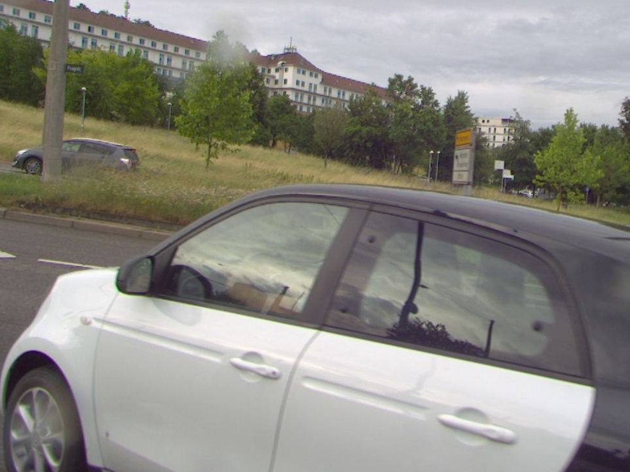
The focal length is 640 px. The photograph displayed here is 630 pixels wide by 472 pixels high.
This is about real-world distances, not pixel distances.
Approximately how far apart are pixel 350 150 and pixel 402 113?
7.87 metres

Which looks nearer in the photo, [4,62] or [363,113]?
[363,113]

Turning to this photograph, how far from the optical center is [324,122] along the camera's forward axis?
55.4 metres

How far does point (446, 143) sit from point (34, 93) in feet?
170

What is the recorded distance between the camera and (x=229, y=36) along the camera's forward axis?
36141 mm

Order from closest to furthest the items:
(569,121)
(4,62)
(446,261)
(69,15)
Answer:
(446,261) < (69,15) < (569,121) < (4,62)

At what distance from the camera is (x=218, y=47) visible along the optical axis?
36116 millimetres

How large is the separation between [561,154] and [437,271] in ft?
125

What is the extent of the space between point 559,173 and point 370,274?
37.6m

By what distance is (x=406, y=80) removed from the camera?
72.2 metres

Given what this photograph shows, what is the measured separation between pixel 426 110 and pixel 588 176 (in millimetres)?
35375

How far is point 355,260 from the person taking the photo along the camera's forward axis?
12.3 ft

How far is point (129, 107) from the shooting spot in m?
79.5

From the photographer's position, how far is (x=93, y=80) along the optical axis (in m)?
67.7

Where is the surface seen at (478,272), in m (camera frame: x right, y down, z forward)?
(0.57, 0.13, 2.19)

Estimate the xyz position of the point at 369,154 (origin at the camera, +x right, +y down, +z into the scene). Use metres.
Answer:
(6.59, -9.23, 74.89)

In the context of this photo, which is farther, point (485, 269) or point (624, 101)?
point (624, 101)

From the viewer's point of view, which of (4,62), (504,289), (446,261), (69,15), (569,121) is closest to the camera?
(446,261)

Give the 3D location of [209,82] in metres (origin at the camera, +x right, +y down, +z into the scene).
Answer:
(-5.49, -7.98, 35.57)

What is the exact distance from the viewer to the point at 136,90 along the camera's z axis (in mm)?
79570

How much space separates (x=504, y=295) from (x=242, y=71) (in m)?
34.3

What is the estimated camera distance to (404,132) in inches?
2764

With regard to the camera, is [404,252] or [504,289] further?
[504,289]
